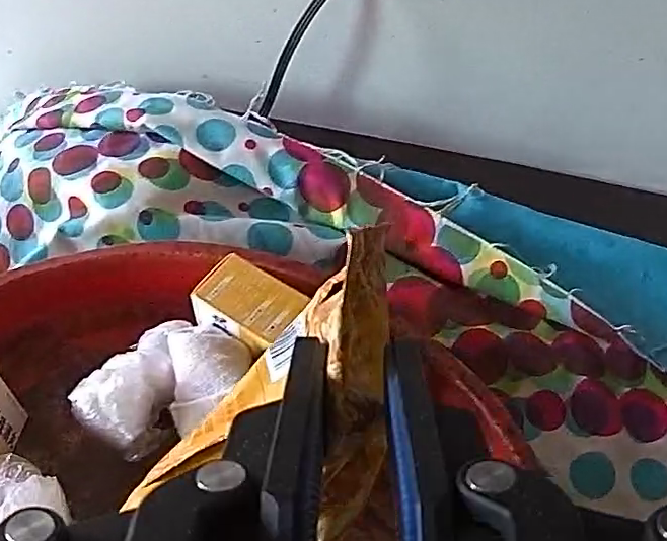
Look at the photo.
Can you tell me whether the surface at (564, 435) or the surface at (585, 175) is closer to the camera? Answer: the surface at (564, 435)
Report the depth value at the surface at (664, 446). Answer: 28.1 centimeters
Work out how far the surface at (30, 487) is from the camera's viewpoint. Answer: 20.0 centimeters
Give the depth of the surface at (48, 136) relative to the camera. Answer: 37.3 centimeters
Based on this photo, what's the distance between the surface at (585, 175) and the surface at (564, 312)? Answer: 14.7 centimeters
